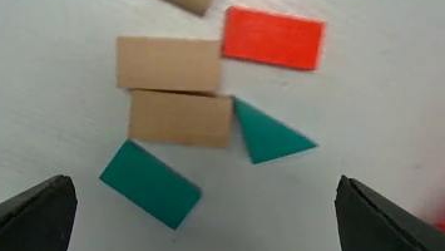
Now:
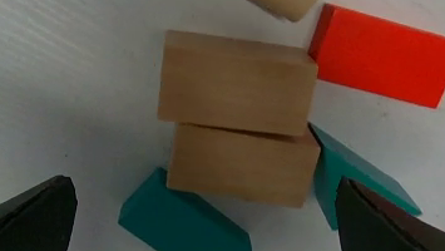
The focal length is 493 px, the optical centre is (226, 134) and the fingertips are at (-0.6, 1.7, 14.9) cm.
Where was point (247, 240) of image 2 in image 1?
[197, 186]
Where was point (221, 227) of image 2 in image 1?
[177, 178]
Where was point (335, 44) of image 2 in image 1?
[236, 32]
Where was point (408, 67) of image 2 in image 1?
[286, 41]
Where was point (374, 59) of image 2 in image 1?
[262, 38]
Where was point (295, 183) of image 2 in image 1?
[218, 128]
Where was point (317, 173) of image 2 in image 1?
[235, 121]
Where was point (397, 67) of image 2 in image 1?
[279, 42]
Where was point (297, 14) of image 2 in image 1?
[202, 9]
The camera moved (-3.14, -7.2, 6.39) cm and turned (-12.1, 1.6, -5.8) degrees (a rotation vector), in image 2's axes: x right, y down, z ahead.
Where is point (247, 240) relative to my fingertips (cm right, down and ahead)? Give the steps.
In image 1: (197, 186)
Lens distortion: small
With the camera's turn undone = (197, 186) rotated by (12.1, -1.6, 5.8) degrees = (183, 78)
Disparity in y = 78 - 240 = -162 px
Pixels from centre = 78 - 134 = -56 px
Depth = (focal length * move down - pixels from centre * move ahead) / disparity = (493 * (-7.2) - (-56) * 6.39) / (-162) = (-3549.6 - (-357.84)) / (-162) = -3191.76 / (-162) = 19.7 cm
Right of the camera = (x - centre x) * depth / focal length = (247 - 226) * 19.7 / 493 = 0.8 cm
Down from the camera = (y - centre y) * depth / focal length = (240 - 134) * 19.7 / 493 = 4.2 cm
Offset = (right, down, depth) - fingertips = (0.8, 4.2, 19.7) - (-0.6, 1.7, 14.9) = (1.4, 2.5, 4.8) cm
If I closed now, would that point be between the fingertips? no
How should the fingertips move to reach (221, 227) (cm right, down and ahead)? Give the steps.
In image 1: (177, 178)
Lens distortion: small
With the camera's turn undone = (177, 178) rotated by (12.1, -1.6, 5.8) degrees = (164, 68)
Disparity in y = 68 - 227 = -159 px
Pixels from centre = 68 - 134 = -66 px
Depth = (focal length * move down - pixels from centre * move ahead) / disparity = (493 * (-7.2) - (-66) * 6.39) / (-159) = (-3549.6 - (-421.74)) / (-159) = -3127.86 / (-159) = 19.7 cm
Right of the camera = (x - centre x) * depth / focal length = (221 - 226) * 19.7 / 493 = -0.2 cm
Down from the camera = (y - centre y) * depth / focal length = (227 - 134) * 19.7 / 493 = 3.7 cm
Offset = (right, down, depth) - fingertips = (-0.2, 3.7, 19.7) - (-0.6, 1.7, 14.9) = (0.4, 2.0, 4.8) cm
If I closed now, would that point be between the fingertips? no
